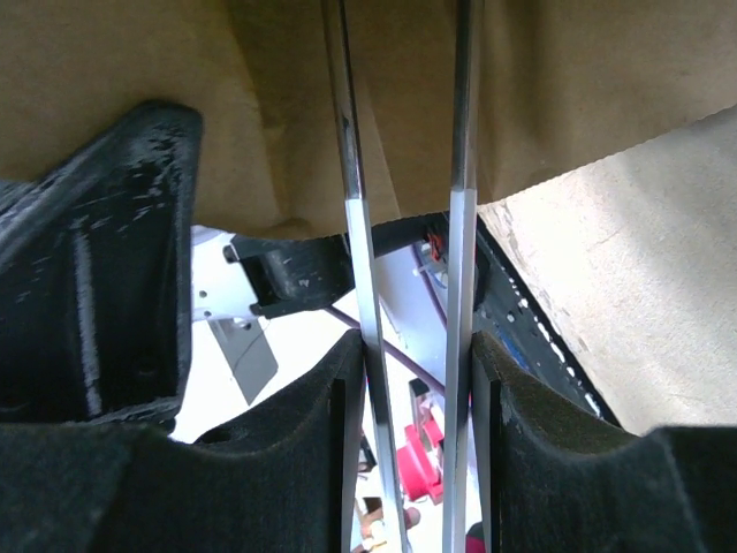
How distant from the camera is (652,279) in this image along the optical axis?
0.590ft

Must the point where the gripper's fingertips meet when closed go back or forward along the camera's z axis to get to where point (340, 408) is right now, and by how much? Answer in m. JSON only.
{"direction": "back", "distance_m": 0.054}

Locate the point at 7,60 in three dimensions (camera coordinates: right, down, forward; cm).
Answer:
(-6.3, -3.8, 9.5)

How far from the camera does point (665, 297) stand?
0.577ft

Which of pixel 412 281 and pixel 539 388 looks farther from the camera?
pixel 412 281

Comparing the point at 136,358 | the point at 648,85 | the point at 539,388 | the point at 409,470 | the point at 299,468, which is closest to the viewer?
the point at 299,468

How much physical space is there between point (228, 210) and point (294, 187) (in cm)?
1.9

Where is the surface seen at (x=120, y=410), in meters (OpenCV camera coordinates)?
(-0.065, 0.035, 0.138)

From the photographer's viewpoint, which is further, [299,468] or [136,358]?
[136,358]

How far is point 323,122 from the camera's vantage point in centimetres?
13.2

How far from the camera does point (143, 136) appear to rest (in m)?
0.11

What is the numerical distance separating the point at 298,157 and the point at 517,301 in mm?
214

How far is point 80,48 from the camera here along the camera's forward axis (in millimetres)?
100

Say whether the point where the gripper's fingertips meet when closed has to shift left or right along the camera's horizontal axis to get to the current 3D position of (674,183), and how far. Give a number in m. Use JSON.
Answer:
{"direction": "right", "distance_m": 0.083}

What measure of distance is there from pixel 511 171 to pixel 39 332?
0.12 metres

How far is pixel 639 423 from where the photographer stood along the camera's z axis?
9.04 inches

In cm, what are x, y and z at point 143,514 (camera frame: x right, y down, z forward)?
(-1.5, 1.6, 3.6)

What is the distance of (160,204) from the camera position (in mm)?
122

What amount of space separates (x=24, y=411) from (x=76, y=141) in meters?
0.07

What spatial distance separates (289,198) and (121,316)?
5.3 cm

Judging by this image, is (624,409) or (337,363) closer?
(337,363)

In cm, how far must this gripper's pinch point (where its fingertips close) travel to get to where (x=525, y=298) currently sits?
17.7

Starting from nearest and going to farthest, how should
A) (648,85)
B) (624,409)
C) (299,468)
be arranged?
1. (299,468)
2. (648,85)
3. (624,409)

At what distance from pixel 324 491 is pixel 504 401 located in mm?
35

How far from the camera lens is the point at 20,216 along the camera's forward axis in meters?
0.11

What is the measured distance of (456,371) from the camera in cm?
12.8

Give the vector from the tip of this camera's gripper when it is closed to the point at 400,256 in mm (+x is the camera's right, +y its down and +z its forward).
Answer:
(20, -40, 402)
